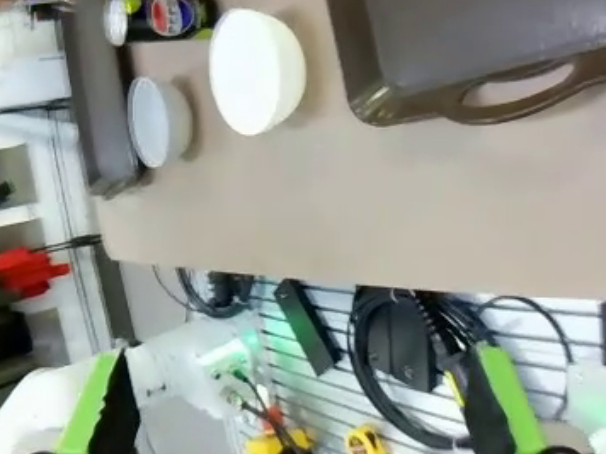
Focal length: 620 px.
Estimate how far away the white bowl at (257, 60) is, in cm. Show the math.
Actual size ≈ 10.6 cm
Edge pixels: (257, 12), (257, 133)
Size in the image = 133 − 12 = 121 px
Depth = focal length × actual size / size in the image = 620 × 10.6 / 121 = 54.3 cm
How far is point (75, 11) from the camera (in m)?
1.013
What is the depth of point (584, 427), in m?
0.511
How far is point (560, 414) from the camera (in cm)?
54.0
